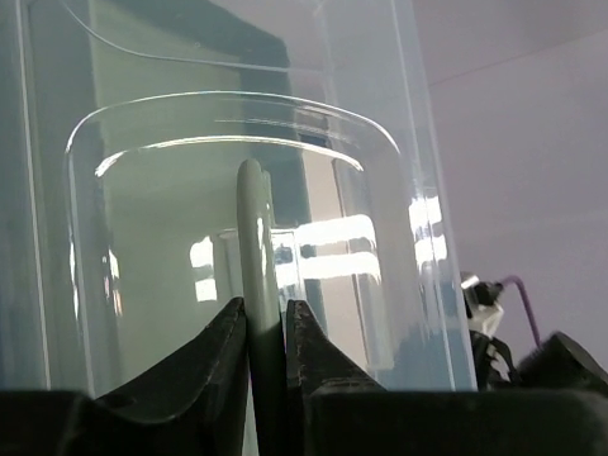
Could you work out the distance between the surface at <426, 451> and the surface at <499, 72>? 32.0 inches
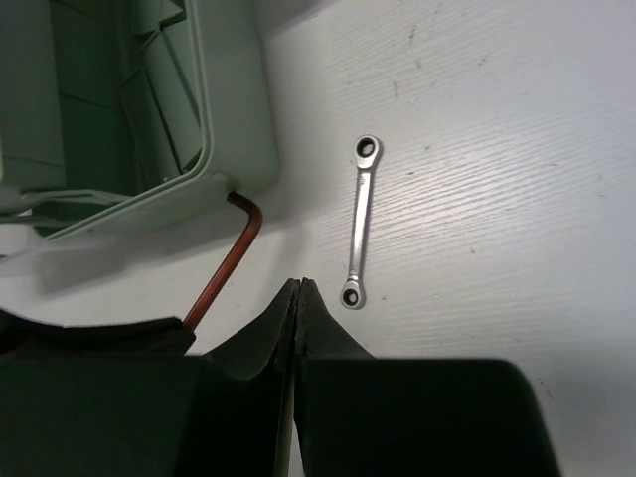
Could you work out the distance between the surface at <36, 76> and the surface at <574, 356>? 17.3 inches
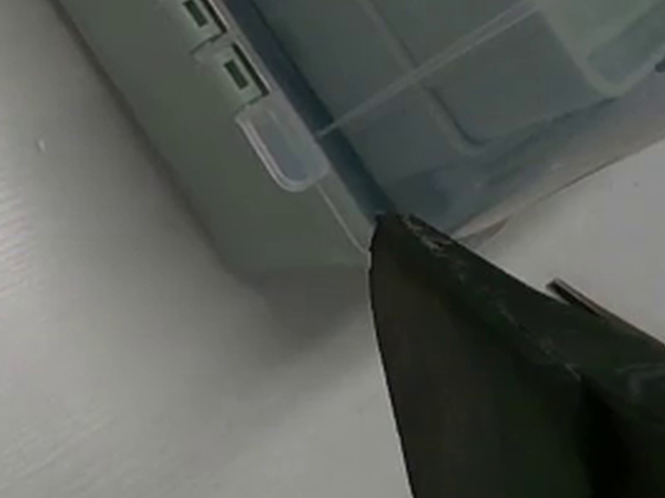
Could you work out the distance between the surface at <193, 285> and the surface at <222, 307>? 0.5 inches
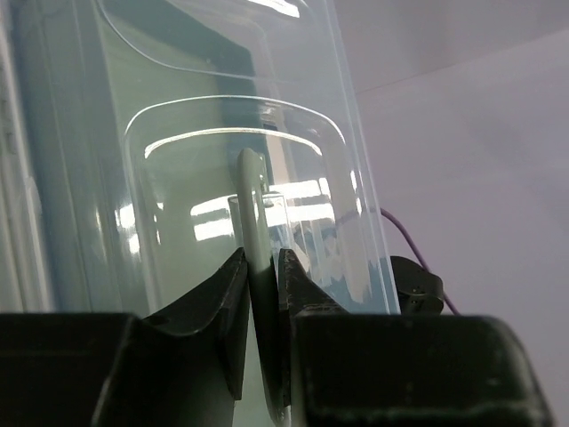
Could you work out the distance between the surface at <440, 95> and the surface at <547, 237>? 14.0 inches
